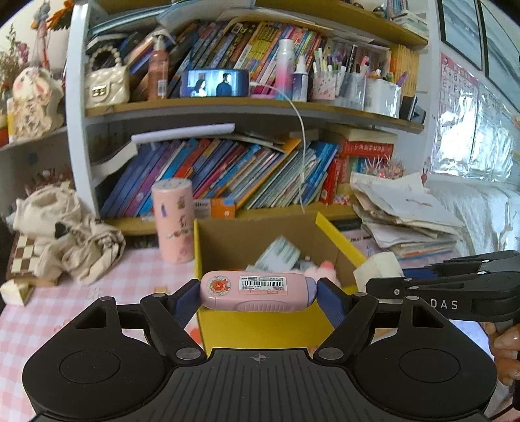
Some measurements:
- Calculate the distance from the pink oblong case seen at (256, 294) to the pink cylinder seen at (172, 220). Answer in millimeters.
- Estimated: 356 mm.
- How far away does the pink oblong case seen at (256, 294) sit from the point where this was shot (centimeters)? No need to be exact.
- The pink oblong case seen at (256, 294) sits about 14 cm away.
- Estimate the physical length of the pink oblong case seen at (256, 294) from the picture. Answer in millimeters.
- 68 mm or so.
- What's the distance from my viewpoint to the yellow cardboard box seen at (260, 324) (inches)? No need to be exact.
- Somewhere near 10 in.
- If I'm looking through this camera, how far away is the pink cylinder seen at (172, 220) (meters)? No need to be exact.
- 0.45 m or so.
